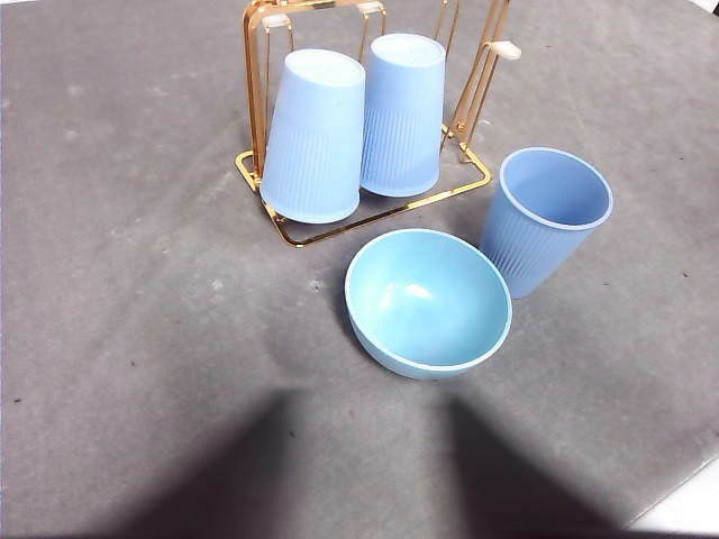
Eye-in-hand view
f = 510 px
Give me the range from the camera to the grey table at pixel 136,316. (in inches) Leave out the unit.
15.2

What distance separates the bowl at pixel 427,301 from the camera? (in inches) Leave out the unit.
16.1

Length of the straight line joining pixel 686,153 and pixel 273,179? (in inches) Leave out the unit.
19.8

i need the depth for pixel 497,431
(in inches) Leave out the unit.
3.6

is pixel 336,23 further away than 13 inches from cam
Yes

